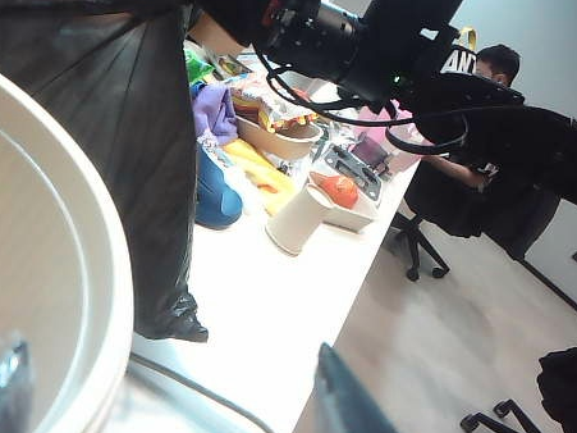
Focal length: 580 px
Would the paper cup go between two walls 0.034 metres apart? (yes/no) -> no
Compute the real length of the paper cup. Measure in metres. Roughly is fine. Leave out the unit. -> 0.11
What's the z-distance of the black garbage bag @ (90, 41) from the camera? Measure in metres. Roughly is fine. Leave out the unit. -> 0.46
